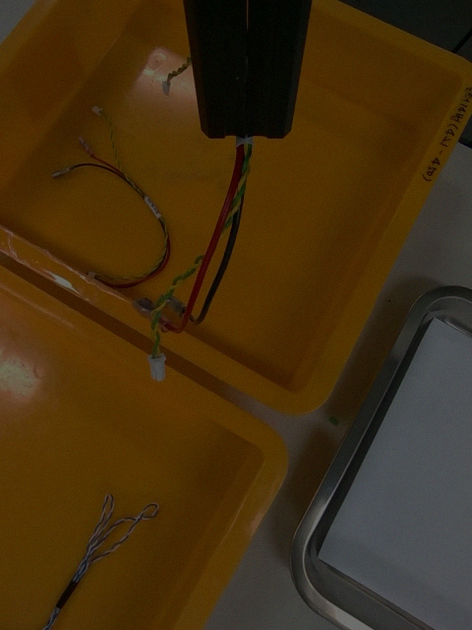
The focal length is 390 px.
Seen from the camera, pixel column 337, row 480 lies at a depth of 27cm.
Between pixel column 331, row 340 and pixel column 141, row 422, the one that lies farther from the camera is pixel column 141, row 422.
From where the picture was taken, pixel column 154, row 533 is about 29cm away.
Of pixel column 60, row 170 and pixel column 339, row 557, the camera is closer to pixel column 339, row 557.
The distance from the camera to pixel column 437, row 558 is 29cm.
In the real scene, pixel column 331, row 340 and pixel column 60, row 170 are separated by 28cm, point to point.
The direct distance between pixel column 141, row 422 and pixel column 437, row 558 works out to 25cm.
